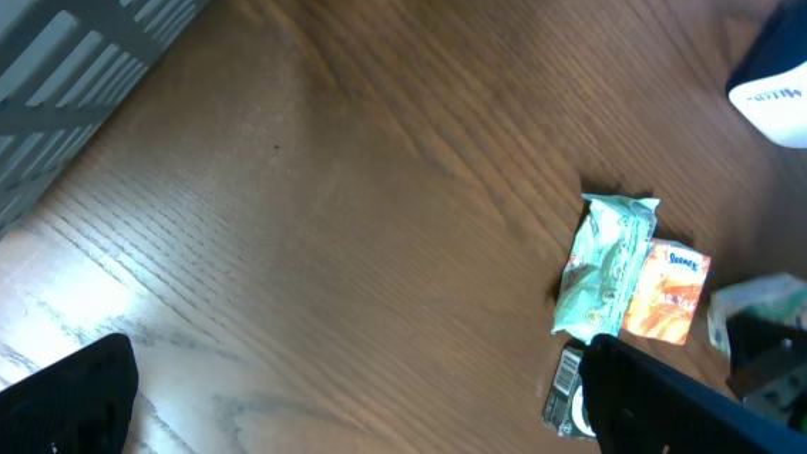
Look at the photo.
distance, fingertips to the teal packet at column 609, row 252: 30.0 centimetres.
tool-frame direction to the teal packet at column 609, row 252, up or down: Down.
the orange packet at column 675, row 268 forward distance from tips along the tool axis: 22.0 centimetres.
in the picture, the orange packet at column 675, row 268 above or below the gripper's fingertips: Above.
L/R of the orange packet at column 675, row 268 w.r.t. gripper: Right.
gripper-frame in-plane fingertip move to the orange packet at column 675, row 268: Right: 24.4 centimetres and down: 12.9 centimetres.
